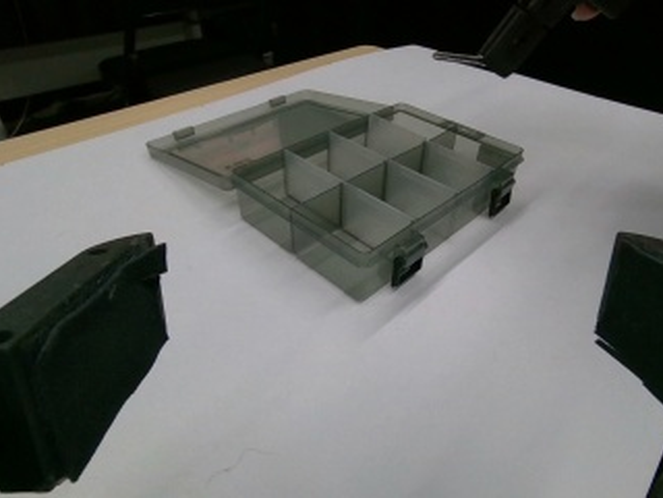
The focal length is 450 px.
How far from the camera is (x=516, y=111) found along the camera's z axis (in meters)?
0.53

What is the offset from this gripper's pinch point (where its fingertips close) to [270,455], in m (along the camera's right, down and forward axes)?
(-0.043, 0.091, 0.093)

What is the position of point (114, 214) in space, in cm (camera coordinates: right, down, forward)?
(-16.3, -2.6, 34.7)

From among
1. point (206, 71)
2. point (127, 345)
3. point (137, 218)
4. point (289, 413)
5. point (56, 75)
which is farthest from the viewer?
point (56, 75)

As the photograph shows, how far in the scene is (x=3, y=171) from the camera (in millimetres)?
390

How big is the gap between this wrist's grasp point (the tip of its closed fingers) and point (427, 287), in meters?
0.19

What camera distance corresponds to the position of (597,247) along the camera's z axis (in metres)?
0.33

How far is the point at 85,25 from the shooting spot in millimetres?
1770

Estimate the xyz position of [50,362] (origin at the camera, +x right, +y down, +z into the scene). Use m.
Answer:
(-0.037, 0.015, 0.060)

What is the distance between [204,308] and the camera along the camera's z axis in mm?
274

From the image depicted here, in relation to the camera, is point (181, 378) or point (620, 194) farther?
point (620, 194)

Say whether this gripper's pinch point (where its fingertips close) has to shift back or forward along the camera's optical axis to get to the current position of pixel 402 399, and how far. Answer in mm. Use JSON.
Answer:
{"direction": "forward", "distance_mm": 116}

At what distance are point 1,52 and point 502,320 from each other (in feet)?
5.60

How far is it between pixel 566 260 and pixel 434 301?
113 millimetres

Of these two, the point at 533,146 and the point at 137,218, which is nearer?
the point at 137,218

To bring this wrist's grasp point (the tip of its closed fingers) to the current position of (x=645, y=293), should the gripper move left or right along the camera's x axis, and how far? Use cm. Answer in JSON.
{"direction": "right", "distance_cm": 4.4}

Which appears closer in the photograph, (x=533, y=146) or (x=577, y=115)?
(x=533, y=146)

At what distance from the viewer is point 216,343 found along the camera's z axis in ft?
0.83

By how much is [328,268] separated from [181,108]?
0.34 metres

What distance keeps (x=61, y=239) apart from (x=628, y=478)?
364mm

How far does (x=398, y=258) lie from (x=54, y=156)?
33.3 cm

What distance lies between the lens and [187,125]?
479mm

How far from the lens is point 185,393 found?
9.01 inches

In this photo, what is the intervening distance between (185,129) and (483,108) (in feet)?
1.12

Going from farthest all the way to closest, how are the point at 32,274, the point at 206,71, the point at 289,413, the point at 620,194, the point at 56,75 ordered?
the point at 56,75, the point at 206,71, the point at 620,194, the point at 32,274, the point at 289,413

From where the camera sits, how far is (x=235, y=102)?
1.728 ft

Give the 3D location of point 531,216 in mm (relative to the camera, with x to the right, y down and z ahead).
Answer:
(162, -26, 356)
